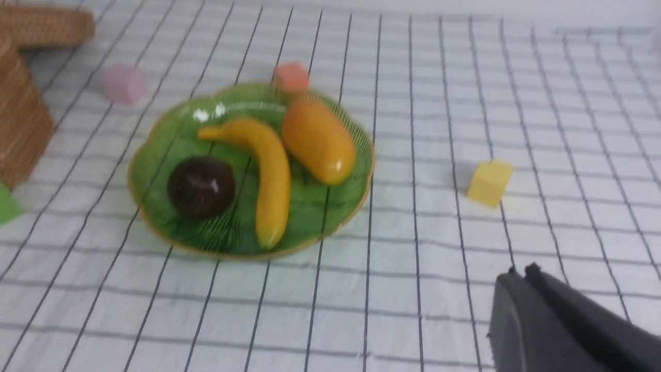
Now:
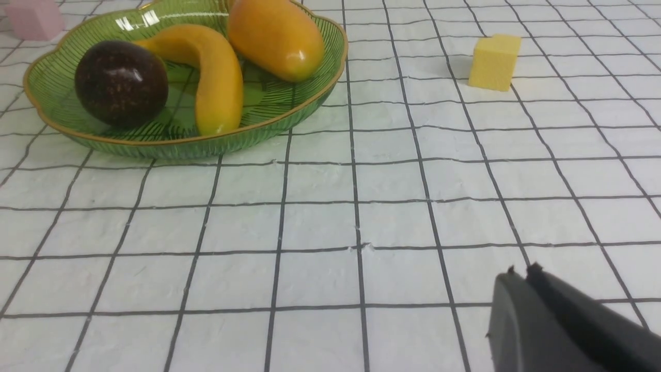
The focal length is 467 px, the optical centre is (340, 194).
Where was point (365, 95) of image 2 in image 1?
[384, 201]
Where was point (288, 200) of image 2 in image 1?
[317, 305]
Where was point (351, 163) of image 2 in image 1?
[366, 272]
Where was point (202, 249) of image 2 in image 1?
[254, 343]
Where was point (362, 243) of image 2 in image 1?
[368, 351]
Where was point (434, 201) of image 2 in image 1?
[423, 318]
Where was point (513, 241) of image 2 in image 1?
[475, 361]
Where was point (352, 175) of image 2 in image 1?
[366, 284]
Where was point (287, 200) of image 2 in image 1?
[316, 305]
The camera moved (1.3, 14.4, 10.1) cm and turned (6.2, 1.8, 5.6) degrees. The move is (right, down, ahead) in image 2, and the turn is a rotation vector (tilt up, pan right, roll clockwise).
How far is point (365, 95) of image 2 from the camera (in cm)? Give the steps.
Match in image 1: (384, 201)
Lens distortion: small
Corrected for the turn = (384, 201) rotated by (-6.2, -1.8, -5.6) degrees = (372, 248)
Parallax in y = 248 - 95 = 153 px
Pixels from centre = 248 - 194 = 54 px
Depth = (focal length * move down - pixels from centre * move ahead) / parallax = (467 * 14.4 - 54 * 10.1) / 153 = (6724.8 - 545.4) / 153 = 6179.4 / 153 = 40.4 cm
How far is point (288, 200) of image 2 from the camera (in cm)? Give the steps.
Match in image 1: (317, 305)
Lens distortion: small
Corrected for the turn = (317, 305) rotated by (-6.2, -1.8, -5.6) degrees = (315, 363)
Parallax in y = 363 - 200 = 163 px
Pixels from centre = 363 - 194 = 169 px
Depth = (focal length * move down - pixels from centre * move ahead) / parallax = (467 * 14.4 - 169 * 10.1) / 163 = (6724.8 - 1706.9) / 163 = 5017.9 / 163 = 30.8 cm
